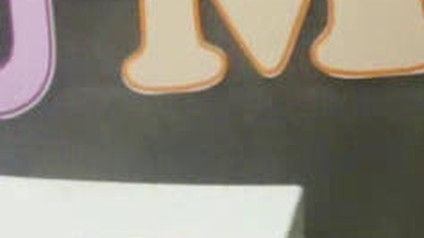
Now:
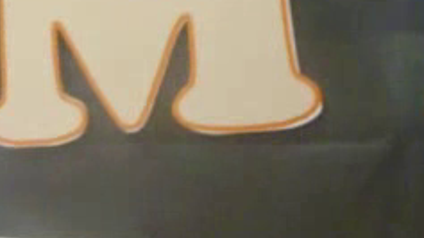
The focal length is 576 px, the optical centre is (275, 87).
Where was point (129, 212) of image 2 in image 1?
[270, 155]
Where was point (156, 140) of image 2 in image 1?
[294, 85]
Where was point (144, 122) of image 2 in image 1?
[283, 67]
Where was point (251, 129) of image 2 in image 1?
[386, 74]
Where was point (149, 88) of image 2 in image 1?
[289, 35]
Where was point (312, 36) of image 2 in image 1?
out of view
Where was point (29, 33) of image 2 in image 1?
out of view
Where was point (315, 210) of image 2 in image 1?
out of view
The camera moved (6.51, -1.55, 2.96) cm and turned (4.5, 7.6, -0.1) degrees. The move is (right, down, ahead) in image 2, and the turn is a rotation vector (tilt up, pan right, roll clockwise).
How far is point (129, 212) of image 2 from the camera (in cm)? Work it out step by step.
Same point in image 1: (270, 155)
Lens distortion: too large to triangulate
Depth ≈ 58.5 cm
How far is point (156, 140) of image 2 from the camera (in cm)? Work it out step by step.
Same point in image 1: (294, 85)
Lens distortion: too large to triangulate
Depth ≈ 58.1 cm
